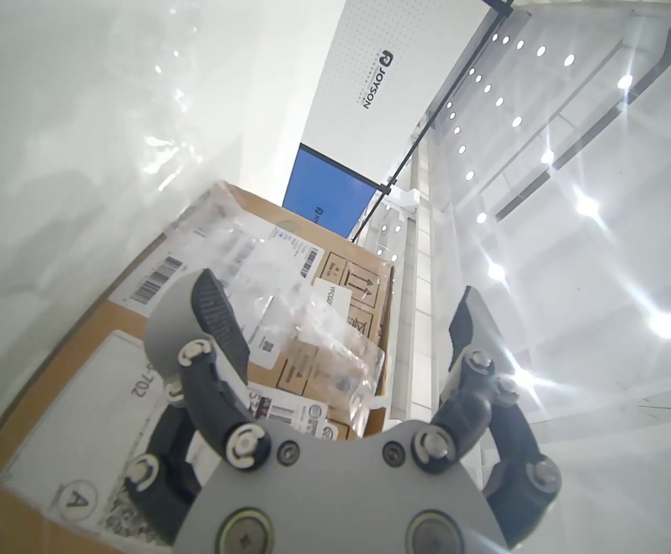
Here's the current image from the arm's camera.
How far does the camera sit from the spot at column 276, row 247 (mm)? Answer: The depth is 175 millimeters.
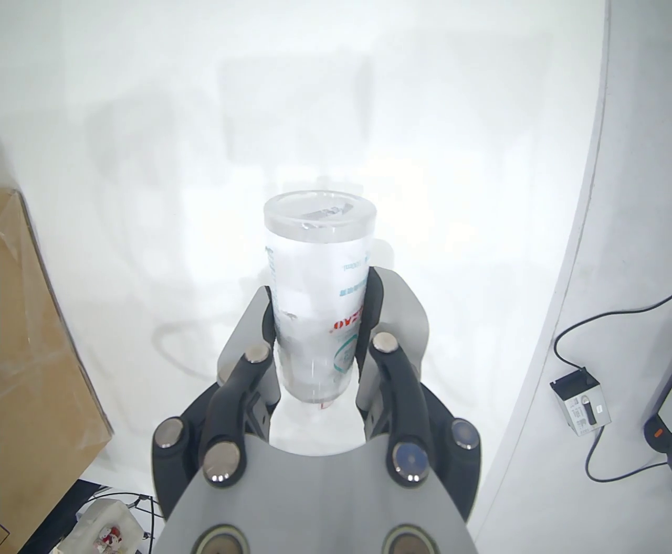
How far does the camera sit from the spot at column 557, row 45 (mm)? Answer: The depth is 91 millimeters.
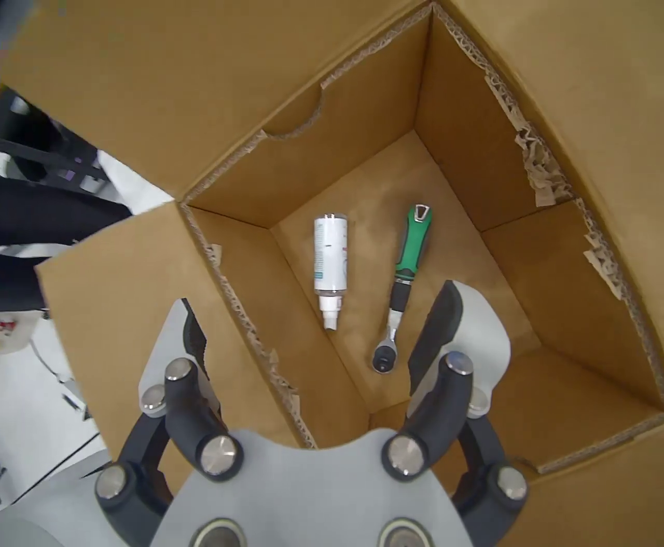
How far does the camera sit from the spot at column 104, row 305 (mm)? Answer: The depth is 195 millimeters.
